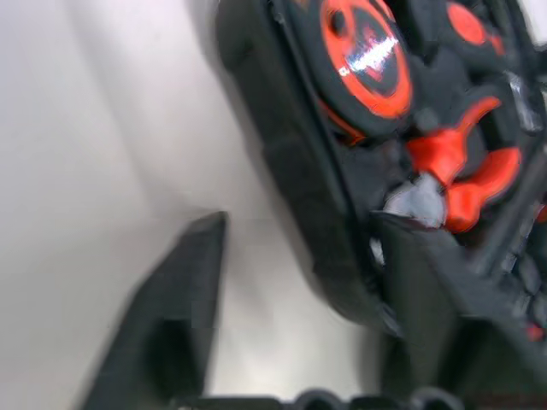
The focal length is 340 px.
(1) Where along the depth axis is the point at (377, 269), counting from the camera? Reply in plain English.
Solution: 109 millimeters from the camera.
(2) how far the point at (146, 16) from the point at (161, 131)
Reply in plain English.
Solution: Around 35 millimeters.
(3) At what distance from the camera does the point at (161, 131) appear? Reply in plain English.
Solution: I'd say 98 millimeters.
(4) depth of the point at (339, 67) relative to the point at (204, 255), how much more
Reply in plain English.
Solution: 23 millimeters more distance.
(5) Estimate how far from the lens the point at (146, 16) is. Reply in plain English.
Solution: 98 millimeters.
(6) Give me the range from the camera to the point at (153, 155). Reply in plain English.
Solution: Roughly 95 millimeters.
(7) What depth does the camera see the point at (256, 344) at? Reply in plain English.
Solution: Close to 105 millimeters.
